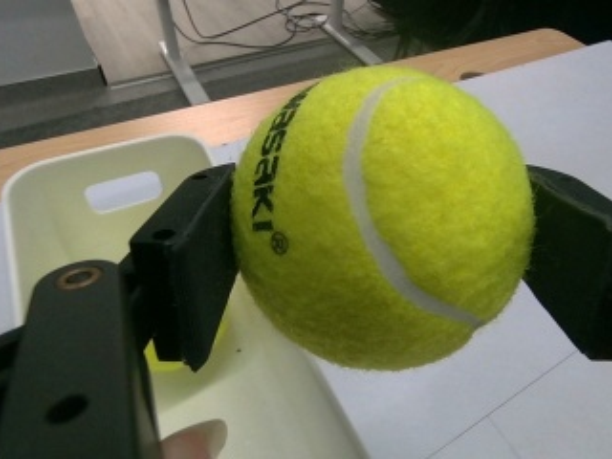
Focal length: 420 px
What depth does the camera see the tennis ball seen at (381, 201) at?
7.4cm
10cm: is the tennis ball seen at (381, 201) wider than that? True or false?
false
